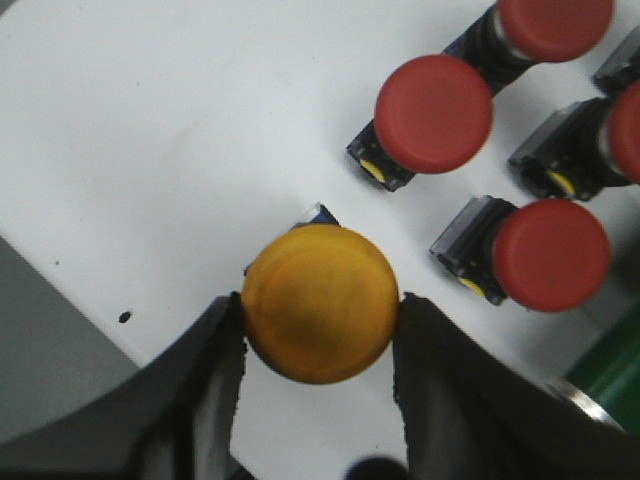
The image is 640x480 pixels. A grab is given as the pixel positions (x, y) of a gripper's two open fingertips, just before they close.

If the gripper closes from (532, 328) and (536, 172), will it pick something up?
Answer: Yes

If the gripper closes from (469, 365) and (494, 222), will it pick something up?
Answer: No

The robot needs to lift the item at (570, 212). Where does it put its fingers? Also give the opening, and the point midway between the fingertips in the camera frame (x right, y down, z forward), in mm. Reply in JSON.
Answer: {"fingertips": [[503, 326], [526, 174]], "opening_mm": 60, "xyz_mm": [76, 13, 192]}

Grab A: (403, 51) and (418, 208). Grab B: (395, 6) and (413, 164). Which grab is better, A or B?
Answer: A

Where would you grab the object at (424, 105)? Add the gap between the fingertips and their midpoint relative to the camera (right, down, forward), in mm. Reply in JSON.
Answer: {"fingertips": [[368, 62], [459, 195]], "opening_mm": 62, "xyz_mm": [36, -34, 189]}

